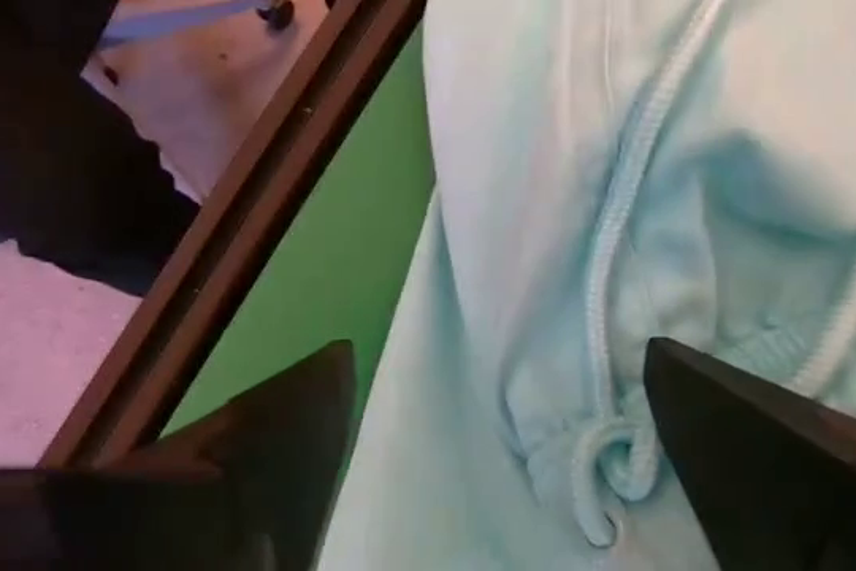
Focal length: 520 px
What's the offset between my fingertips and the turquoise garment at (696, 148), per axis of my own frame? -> 4.6cm right, 4.4cm up, 2.6cm forward.
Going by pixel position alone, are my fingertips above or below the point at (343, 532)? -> Above.
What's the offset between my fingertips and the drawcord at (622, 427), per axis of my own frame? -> 2.7cm right, 1.4cm down, 0.0cm forward.
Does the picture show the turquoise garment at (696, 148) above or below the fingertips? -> Above.
